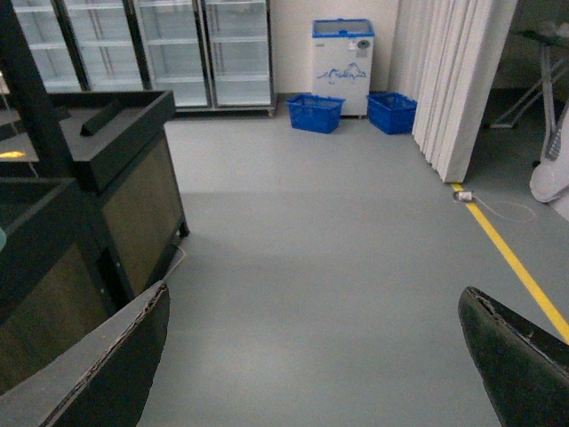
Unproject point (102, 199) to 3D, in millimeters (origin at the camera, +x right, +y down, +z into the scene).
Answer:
(-507, -50, 979)

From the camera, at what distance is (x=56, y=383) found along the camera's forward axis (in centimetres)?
6.3

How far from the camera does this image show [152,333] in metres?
0.087

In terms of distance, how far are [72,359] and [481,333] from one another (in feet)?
0.308

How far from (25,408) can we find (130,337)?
22mm

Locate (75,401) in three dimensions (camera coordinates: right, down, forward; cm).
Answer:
(-3.7, 3.3, 6.2)

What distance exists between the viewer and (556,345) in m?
0.074

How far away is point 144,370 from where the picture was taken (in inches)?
3.34

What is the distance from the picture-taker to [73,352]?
2.79 inches

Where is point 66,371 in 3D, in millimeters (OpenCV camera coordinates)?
(-41, 29, 66)

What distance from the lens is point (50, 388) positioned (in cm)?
6.2

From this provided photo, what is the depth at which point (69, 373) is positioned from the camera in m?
0.065

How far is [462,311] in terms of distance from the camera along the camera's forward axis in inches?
3.91

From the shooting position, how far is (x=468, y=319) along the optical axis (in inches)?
3.78

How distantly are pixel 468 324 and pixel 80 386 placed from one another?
93 mm
